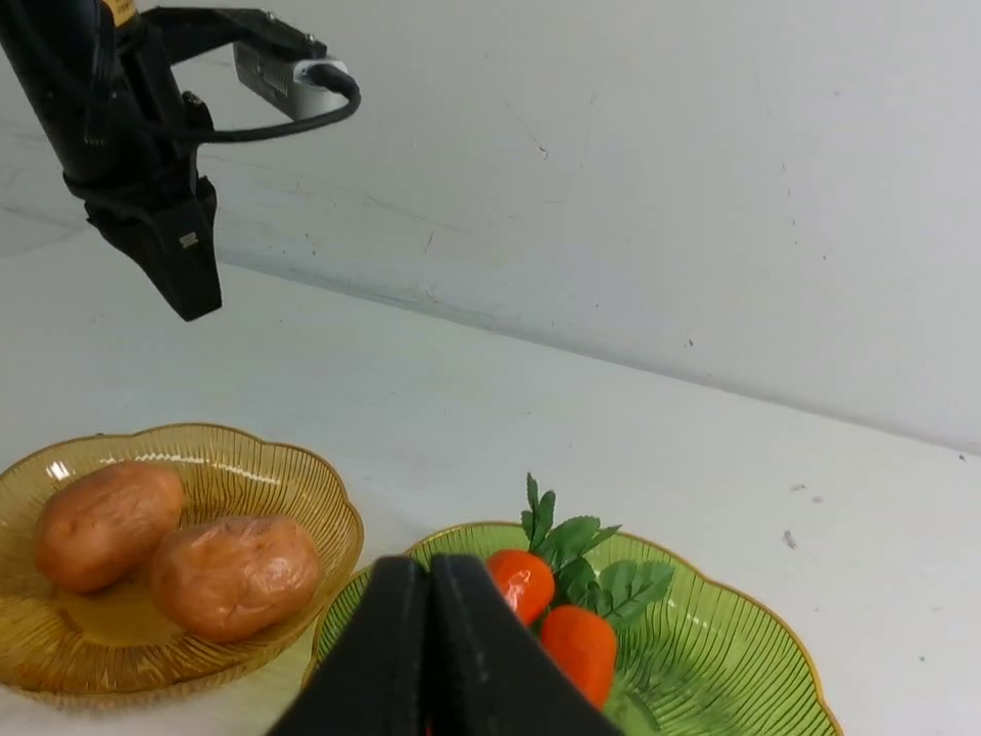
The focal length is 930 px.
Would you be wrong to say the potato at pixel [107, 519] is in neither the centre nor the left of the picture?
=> yes
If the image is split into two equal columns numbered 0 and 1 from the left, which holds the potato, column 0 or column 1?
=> column 0
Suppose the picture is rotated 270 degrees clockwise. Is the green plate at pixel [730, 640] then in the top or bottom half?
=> top
